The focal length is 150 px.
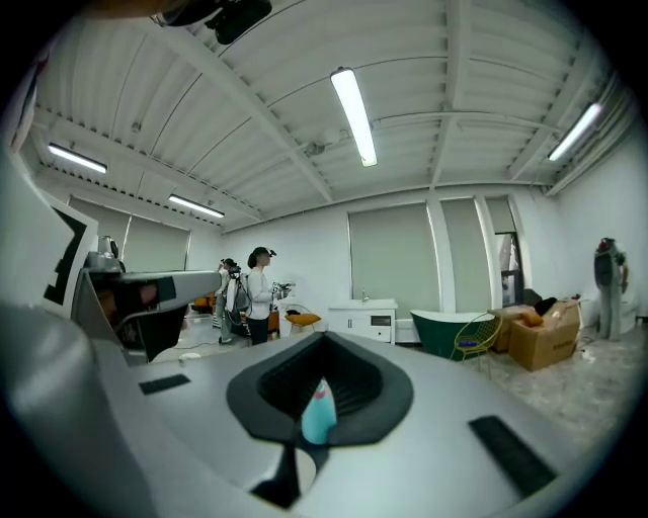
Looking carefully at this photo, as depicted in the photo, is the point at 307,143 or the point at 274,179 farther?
the point at 274,179

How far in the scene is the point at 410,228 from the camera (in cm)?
244.8

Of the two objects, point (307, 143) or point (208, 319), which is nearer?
point (307, 143)

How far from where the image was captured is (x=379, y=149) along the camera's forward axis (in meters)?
1.725

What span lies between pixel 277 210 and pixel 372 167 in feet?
7.348

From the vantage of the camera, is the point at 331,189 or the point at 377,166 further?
the point at 331,189

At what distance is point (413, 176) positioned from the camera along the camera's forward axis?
2.205 metres

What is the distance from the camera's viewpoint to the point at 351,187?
2.654m

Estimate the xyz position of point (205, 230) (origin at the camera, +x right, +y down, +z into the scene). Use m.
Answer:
(-3.606, -0.831, 3.953)

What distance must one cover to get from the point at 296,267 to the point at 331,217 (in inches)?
50.23

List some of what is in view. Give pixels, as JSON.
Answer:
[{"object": "teal bottle", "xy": [319, 416]}]

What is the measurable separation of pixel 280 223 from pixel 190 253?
2.872 metres

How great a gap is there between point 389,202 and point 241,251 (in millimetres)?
3866

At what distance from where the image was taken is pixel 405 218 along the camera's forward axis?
2507 mm

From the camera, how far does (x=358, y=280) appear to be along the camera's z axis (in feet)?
8.795

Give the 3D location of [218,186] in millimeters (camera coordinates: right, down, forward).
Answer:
(-1957, -1321, 2373)

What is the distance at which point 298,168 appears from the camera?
214.4cm

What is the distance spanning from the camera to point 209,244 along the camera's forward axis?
4074mm
